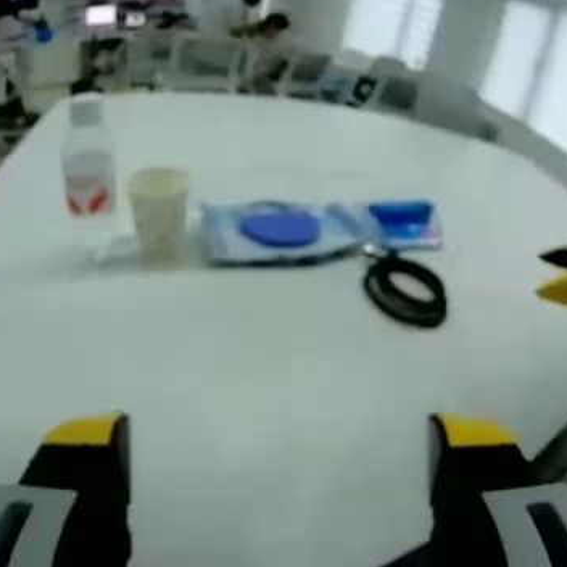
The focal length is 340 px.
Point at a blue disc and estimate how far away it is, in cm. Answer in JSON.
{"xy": [277, 227], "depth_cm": 42.5}
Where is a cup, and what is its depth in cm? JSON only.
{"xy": [160, 190], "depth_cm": 32.1}
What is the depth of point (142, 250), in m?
0.36
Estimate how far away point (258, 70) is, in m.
2.32
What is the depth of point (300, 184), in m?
0.56
